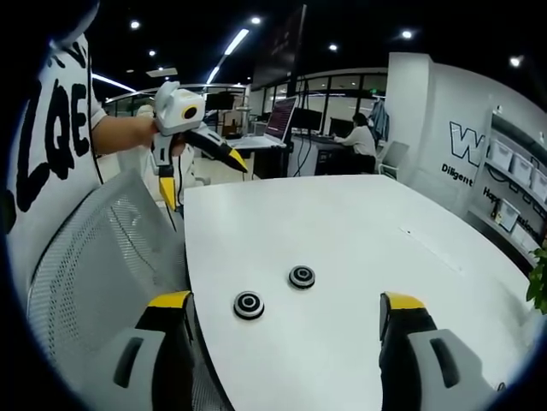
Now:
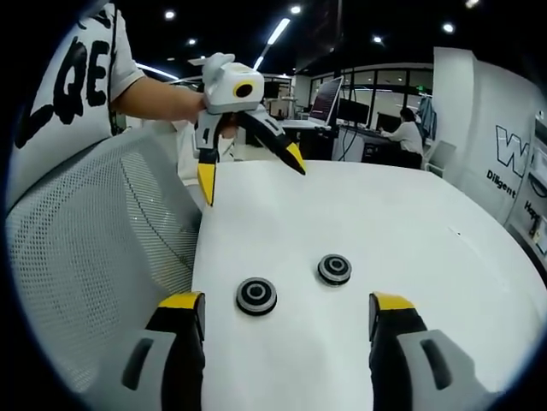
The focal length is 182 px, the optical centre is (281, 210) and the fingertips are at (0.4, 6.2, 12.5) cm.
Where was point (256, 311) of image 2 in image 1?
[250, 316]
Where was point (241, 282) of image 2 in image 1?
[236, 296]
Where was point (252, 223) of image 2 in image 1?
[222, 243]
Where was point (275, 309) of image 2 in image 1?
[264, 313]
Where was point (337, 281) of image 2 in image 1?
[305, 285]
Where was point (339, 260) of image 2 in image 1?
[305, 270]
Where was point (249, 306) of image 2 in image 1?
[245, 313]
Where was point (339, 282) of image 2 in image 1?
[306, 286]
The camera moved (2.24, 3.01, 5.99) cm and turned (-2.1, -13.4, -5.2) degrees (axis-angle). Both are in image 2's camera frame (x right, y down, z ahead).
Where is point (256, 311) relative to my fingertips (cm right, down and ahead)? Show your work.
In image 1: (250, 316)
Lens distortion: too large to triangulate
Depth ≈ 15.8 cm
Right of the camera ≈ -2.5 cm
Down from the camera ≈ 9.8 cm
Offset = (right, down, depth) − fingertips = (-2.5, 9.8, 15.8) − (0.4, 6.2, 12.5) = (-2.9, 3.6, 3.3) cm
Would closing now pinch that exact spot? no
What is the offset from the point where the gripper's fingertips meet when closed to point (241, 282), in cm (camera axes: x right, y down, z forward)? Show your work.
In image 1: (236, 296)
Lens distortion: too large to triangulate
Depth ≈ 18.1 cm
Right of the camera ≈ -4.3 cm
Down from the camera ≈ 7.7 cm
Offset = (right, down, depth) − fingertips = (-4.3, 7.7, 18.1) − (0.4, 6.2, 12.5) = (-4.7, 1.5, 5.6) cm
Would closing now pinch that exact spot? no
